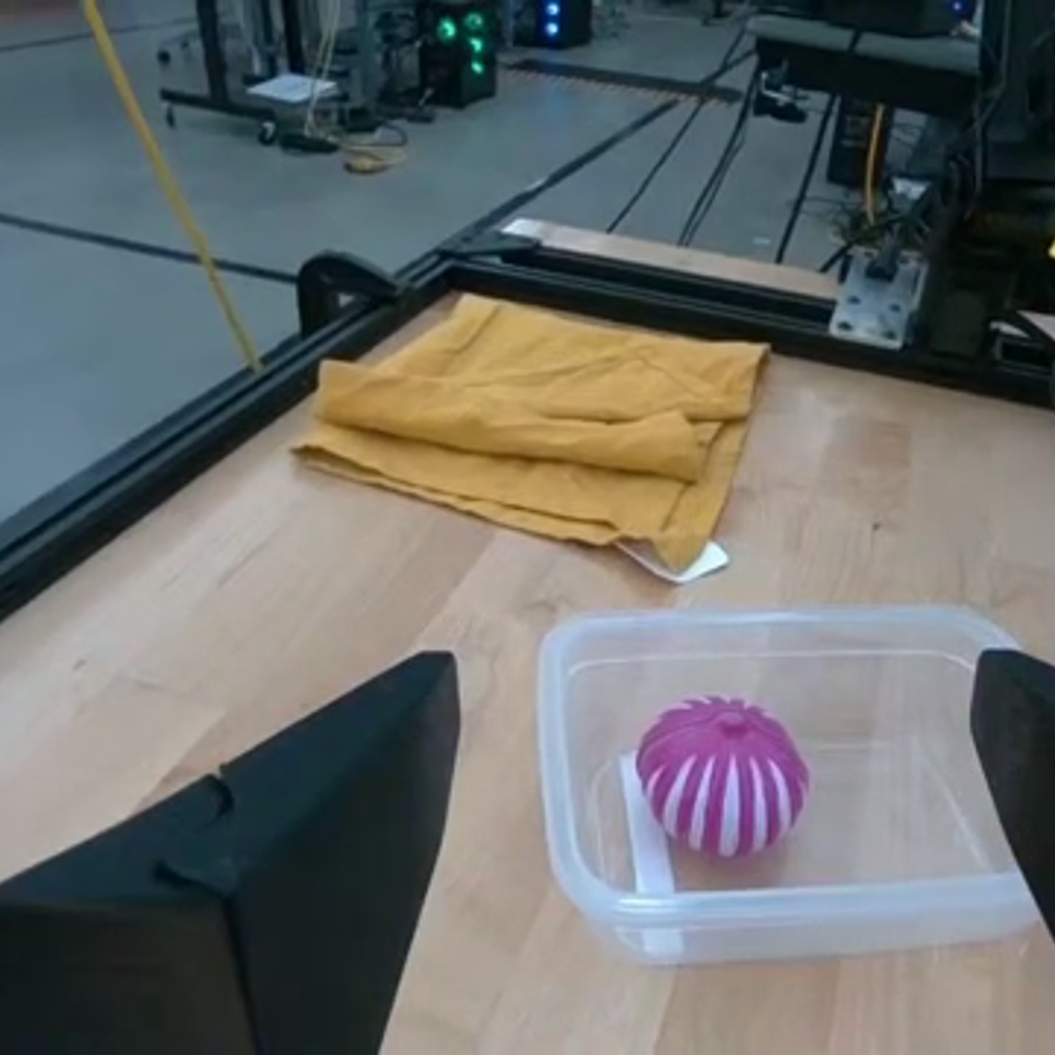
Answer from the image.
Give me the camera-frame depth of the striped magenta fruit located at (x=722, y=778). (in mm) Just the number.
304

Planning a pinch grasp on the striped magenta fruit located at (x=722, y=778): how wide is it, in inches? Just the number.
2.2

